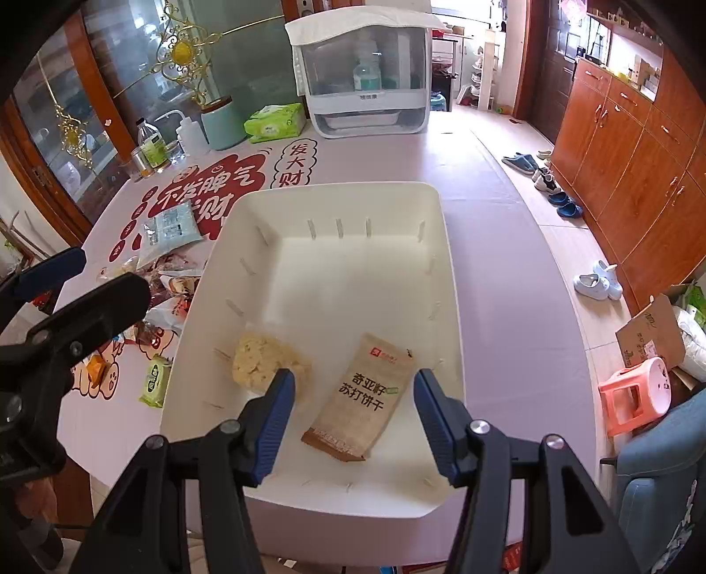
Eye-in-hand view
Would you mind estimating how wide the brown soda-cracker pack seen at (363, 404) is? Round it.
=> 6cm
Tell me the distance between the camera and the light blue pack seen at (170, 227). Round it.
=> 38cm
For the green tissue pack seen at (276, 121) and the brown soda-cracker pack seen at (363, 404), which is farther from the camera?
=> the green tissue pack
